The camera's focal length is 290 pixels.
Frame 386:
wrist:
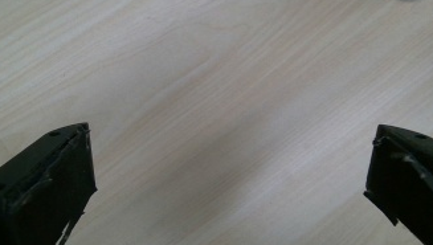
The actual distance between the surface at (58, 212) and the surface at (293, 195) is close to 0.143 m.
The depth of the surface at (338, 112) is 0.189 m.
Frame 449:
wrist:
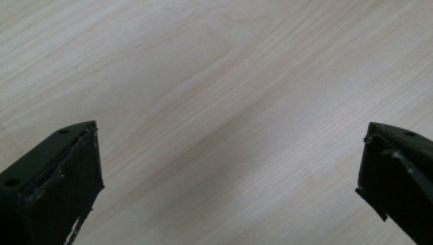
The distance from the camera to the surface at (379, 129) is 0.086 m.
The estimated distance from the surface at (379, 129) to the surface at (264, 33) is 0.112 m.
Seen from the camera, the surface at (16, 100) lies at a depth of 0.165 m.
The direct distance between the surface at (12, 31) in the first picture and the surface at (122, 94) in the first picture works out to 0.083 m.
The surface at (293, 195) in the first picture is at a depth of 0.182 m.
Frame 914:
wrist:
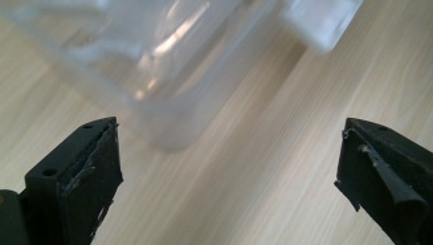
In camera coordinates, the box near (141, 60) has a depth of 0.294 m.
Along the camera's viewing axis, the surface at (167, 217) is 0.235 m out.
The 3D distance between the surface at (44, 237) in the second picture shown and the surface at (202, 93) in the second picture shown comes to 0.123 m.
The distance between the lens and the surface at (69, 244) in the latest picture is 0.066 m.
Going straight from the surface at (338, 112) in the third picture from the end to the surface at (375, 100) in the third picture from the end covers 0.027 m.
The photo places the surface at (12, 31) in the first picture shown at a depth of 0.177 m.
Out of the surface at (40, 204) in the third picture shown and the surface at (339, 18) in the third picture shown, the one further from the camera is the surface at (339, 18) in the third picture shown.
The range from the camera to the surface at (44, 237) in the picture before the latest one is 0.064 m.
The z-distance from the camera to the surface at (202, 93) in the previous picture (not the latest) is 0.175 m.
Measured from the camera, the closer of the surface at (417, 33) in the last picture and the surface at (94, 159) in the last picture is the surface at (94, 159) in the last picture.
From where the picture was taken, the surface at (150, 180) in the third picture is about 0.246 m away.
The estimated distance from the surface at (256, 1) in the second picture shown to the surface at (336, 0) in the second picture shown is 0.053 m.
